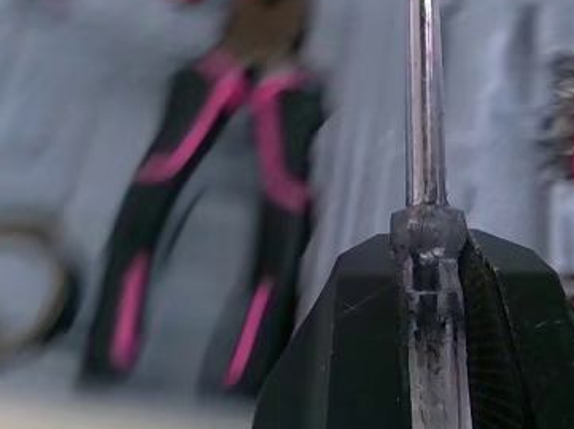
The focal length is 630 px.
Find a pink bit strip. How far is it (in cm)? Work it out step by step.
Position in the image: (134, 286)
Opposite edges: (121, 370), (137, 256)
Apparent size = sqrt((137 - 121)^2 + (370 - 256)^2) = 115 px
Real size: about 3.2 cm
Depth = focal length * real size / apparent size = 630 * 3.2 / 115 = 17.5 cm
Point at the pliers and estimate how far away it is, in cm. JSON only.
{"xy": [250, 67], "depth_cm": 20.2}
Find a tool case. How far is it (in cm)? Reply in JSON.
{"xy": [53, 78], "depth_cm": 19.9}
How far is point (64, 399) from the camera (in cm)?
16.8
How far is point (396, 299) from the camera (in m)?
0.07
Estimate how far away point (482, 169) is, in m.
0.21
